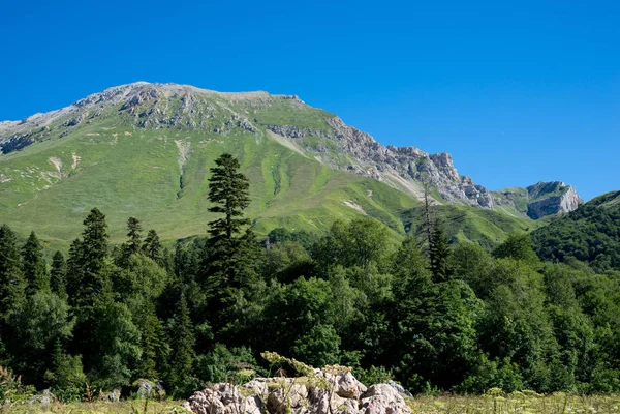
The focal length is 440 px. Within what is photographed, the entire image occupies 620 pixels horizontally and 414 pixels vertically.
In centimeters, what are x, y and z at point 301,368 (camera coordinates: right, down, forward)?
(-15, 270, 741)

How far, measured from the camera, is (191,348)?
5238cm

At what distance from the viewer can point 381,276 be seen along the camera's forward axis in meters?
53.9

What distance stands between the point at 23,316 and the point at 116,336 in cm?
1384

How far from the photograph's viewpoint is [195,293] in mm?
76188

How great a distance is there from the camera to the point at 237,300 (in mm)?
41875

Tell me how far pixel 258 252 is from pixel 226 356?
1999 cm

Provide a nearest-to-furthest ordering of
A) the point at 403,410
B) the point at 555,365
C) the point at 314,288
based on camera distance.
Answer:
the point at 403,410
the point at 555,365
the point at 314,288

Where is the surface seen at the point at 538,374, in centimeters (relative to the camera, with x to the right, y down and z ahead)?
(1648, 1201, 3198)

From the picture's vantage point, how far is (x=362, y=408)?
36.6 feet

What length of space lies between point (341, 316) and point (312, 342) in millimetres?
6910

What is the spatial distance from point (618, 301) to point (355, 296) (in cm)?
4937

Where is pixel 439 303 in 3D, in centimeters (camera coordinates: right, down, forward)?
(1086, 809, 3722)

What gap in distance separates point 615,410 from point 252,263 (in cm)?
3517

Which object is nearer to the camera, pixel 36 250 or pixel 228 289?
pixel 228 289

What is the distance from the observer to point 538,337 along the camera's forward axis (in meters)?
35.7

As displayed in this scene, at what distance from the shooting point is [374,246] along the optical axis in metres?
65.8

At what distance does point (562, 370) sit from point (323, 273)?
113 ft

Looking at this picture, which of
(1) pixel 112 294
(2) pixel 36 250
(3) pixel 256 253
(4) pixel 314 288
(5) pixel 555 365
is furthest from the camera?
(2) pixel 36 250

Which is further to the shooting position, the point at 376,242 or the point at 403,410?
the point at 376,242

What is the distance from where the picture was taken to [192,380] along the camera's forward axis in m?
28.8

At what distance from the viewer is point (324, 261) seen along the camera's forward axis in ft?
218

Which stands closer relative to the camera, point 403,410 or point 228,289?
point 403,410
